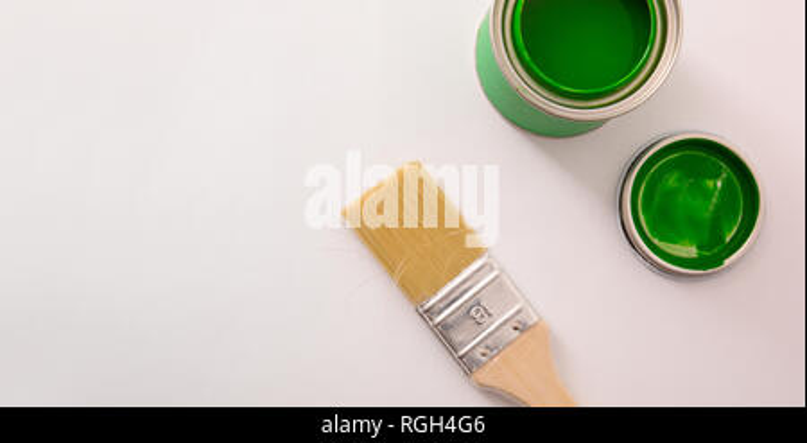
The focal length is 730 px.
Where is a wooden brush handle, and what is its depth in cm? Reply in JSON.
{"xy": [526, 372], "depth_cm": 42.4}
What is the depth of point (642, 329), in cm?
43.9
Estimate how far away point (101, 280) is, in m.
0.442
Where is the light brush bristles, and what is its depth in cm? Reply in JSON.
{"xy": [415, 232], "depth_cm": 41.9}
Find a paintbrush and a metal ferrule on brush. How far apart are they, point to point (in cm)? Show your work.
Paintbrush: pixel (458, 287), depth ≈ 42.0 cm
Metal ferrule on brush: pixel (477, 314), depth ≈ 42.0 cm
Offset across the image ≈ 1.9 cm
Depth offset = 42.0 - 42.0 = 0.0 cm
Total distance = √(offset across the image² + depth offset²) = √(1.9² + 0.0²) = 1.9 cm
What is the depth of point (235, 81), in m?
0.437
